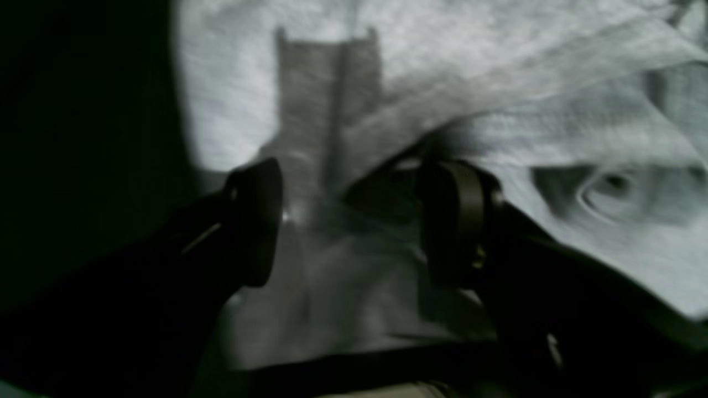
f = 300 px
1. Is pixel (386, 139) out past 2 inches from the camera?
Yes.
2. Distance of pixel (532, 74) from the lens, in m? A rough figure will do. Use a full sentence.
Looking through the camera, pixel (532, 74) is about 0.13 metres away.
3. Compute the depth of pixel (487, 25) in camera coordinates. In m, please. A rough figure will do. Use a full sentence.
Pixel (487, 25) is at a depth of 0.13 metres.
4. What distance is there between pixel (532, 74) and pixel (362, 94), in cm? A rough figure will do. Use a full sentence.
Taking depth into account, pixel (532, 74) and pixel (362, 94) are 7 centimetres apart.
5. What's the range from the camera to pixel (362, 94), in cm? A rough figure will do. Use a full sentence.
Pixel (362, 94) lies at roughly 13 centimetres from the camera.
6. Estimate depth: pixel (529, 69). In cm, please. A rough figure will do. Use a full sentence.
The range from the camera to pixel (529, 69) is 13 centimetres.
